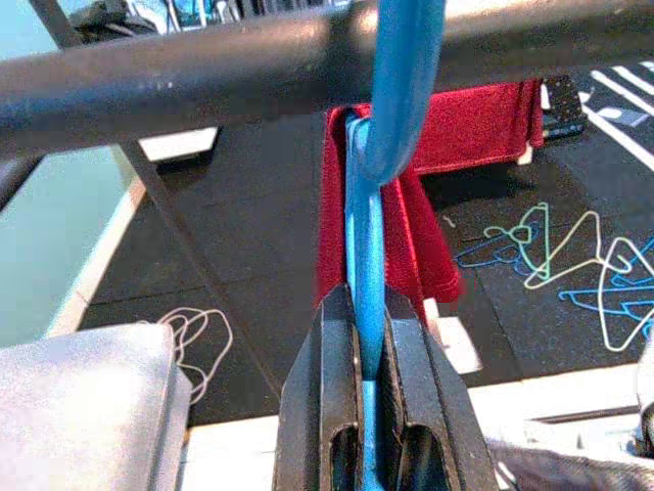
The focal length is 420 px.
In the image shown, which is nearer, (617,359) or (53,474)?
(53,474)

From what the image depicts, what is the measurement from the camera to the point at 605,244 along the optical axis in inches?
46.10

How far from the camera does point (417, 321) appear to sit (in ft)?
0.277

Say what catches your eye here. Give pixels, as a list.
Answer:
- rack bar [203, 77]
- blue hanger [369, 246]

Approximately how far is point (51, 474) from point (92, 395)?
0.120 m

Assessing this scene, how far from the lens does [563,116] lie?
1093 mm

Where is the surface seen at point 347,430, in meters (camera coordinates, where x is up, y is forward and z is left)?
(-0.030, 0.063, -0.003)

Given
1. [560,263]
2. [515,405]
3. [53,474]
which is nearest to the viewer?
[53,474]

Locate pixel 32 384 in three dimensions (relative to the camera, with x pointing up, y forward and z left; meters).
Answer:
(-0.261, 0.720, 0.521)

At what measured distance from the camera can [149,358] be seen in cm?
74.2

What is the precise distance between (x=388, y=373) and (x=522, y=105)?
4.122 ft

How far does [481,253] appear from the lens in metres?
1.239

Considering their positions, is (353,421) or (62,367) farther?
(62,367)

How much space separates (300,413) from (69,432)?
749 millimetres

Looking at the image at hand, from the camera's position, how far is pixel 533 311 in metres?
1.056

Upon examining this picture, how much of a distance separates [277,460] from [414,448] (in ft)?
0.074

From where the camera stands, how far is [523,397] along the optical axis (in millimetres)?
907

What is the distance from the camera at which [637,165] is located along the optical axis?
1407mm
